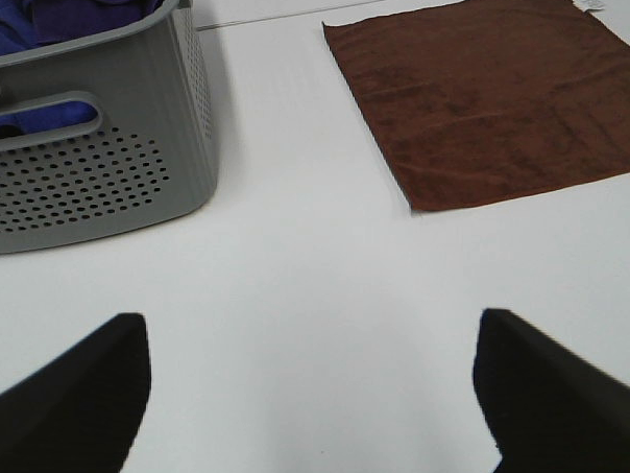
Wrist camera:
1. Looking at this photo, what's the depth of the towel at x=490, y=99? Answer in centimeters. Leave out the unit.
55.4
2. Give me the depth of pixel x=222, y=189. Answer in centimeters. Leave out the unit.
49.6
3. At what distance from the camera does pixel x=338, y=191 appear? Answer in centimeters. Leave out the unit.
48.7
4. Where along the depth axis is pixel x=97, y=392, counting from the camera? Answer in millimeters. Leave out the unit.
95
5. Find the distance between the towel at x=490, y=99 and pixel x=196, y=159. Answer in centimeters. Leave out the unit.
32.5
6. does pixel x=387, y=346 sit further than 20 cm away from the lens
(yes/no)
Yes
